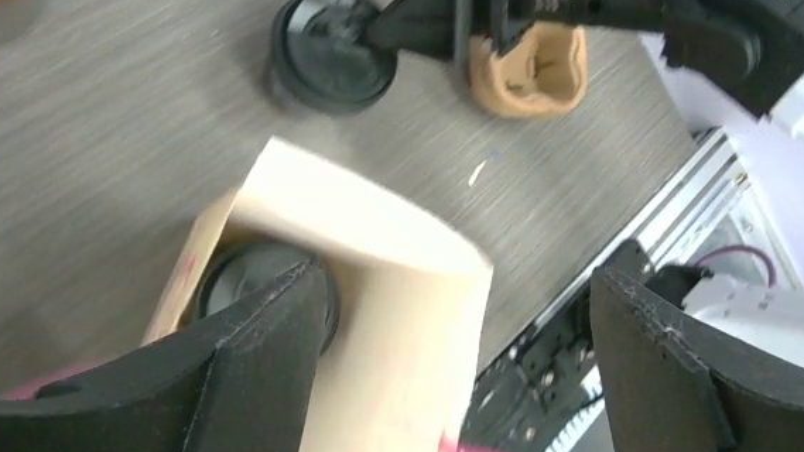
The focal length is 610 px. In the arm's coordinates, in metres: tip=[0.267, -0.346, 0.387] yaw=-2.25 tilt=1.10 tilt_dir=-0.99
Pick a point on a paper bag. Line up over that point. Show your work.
Paper bag: at (393, 384)
Spot straight below the gripper: (218, 283)
Error right in the image ~ 0.053 m
Error up in the image ~ -0.052 m
Image right, in the arm's axes = (cos(yaw), sin(yaw)) = (cos(-2.25), sin(-2.25)) = (-0.628, -0.778)
Image up, in the arm's axes = (-sin(yaw), cos(yaw)) = (0.778, -0.628)
Move = error right * image right + error up * image up = 0.053 * (-0.628, -0.778) + (-0.052) * (0.778, -0.628) = (-0.074, -0.009) m
New position = tip + move = (0.267, -0.346) + (-0.074, -0.009) = (0.193, -0.355) m
Length of the move = sqrt((-0.074)**2 + (-0.009)**2) = 0.075 m
Lined up before the move (within 0.02 m)? 0.075 >= 0.02, so no
